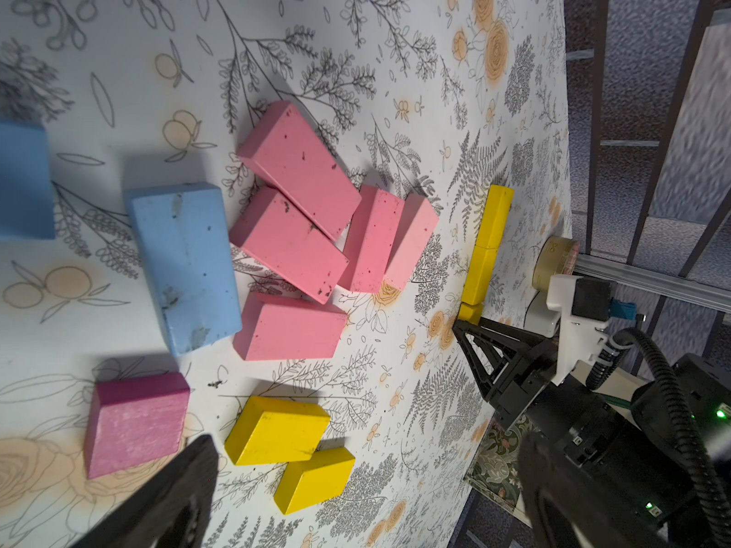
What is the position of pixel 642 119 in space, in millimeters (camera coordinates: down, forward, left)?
(-198, 421, -378)

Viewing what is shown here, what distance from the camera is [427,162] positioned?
0.23 meters

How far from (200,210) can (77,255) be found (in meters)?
0.04

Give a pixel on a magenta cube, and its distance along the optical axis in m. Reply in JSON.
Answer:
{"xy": [137, 422], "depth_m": 0.119}

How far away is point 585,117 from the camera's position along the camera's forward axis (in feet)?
1.51

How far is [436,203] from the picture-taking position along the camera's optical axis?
0.25 m

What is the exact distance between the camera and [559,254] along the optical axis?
513mm

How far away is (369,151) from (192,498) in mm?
168

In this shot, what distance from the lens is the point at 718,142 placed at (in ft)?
1.31

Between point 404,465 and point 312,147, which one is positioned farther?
point 404,465

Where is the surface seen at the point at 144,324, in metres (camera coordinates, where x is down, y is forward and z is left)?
(0.019, 0.124, 0.090)

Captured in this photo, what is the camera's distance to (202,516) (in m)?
0.09

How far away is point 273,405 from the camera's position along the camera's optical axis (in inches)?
6.97

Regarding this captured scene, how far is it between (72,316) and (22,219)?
3.9 cm

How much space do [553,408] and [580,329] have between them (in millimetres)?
70

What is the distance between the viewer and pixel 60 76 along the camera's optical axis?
89 mm

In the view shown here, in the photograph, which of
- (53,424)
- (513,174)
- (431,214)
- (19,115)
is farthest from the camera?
(513,174)

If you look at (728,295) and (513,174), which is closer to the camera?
(513,174)
